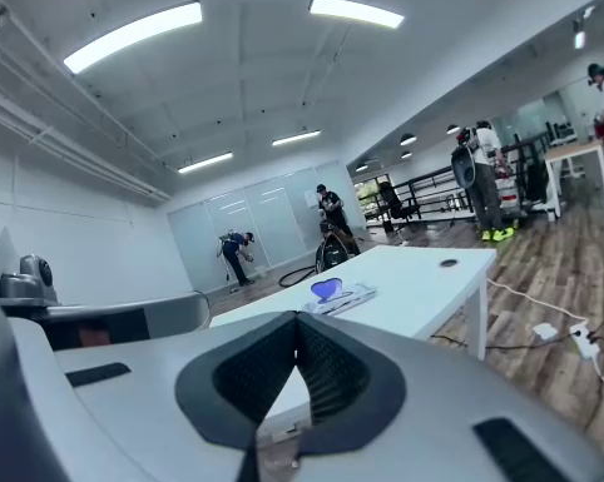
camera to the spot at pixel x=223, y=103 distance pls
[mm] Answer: around 2883mm
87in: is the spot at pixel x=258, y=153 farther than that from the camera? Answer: yep
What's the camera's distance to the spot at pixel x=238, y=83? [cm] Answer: around 251.2cm
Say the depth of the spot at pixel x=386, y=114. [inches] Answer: around 117.7in
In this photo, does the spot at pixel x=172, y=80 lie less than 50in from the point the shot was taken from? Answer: nope
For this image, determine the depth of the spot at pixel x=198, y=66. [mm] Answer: around 1884mm
